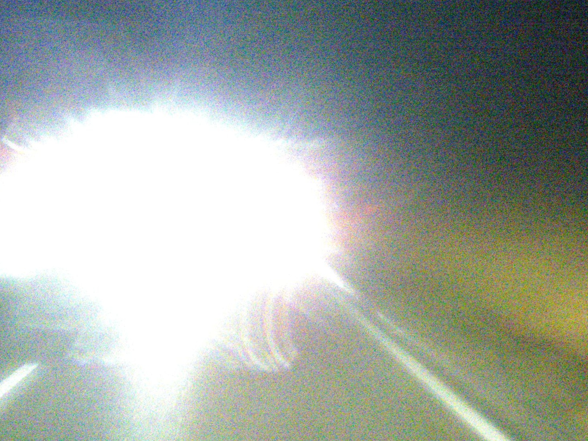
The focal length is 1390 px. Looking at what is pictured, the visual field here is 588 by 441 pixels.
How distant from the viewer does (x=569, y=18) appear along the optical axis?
30.4 metres

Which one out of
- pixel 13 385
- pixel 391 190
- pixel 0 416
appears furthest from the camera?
pixel 391 190

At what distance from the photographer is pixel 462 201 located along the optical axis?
35275mm

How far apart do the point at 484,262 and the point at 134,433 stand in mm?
13760

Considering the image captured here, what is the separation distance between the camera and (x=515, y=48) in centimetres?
3205

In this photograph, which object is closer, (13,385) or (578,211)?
(13,385)

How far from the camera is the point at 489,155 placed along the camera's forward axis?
122 feet

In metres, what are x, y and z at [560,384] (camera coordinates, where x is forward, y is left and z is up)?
(10.51, -2.01, -1.23)

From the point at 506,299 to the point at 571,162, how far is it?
11.3 metres

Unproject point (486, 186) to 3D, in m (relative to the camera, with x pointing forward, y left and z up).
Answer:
(34.96, -4.81, 0.83)

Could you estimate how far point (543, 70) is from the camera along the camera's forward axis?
31.0 meters

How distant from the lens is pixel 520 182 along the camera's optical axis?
3189 centimetres

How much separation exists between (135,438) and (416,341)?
6.51 meters

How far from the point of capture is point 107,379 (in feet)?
37.8

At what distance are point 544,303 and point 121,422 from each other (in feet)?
25.9

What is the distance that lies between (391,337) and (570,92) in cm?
1452

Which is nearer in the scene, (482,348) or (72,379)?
(72,379)

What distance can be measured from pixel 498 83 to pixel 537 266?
1863cm

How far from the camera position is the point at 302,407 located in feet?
34.0

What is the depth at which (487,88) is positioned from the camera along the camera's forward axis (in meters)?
38.5

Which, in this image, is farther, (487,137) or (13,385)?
(487,137)

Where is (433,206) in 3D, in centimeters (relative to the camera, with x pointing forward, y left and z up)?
(3789, -380, 38)

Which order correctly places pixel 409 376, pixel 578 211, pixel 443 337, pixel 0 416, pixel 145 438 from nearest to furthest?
pixel 145 438 < pixel 0 416 < pixel 409 376 < pixel 443 337 < pixel 578 211
